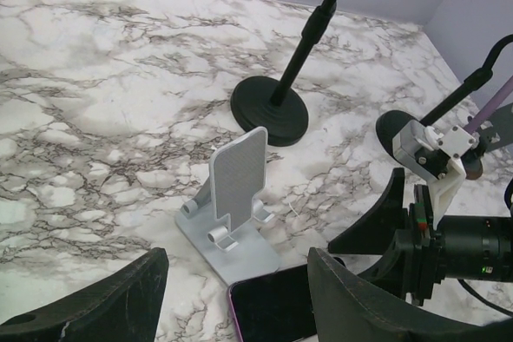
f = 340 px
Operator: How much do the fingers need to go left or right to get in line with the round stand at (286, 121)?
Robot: 2.0 in to the right
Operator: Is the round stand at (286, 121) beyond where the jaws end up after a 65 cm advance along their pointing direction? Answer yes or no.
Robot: no
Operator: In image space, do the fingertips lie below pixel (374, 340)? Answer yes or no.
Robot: no
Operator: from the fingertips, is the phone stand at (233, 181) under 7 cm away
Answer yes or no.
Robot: no
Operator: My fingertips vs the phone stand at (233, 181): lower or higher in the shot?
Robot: lower
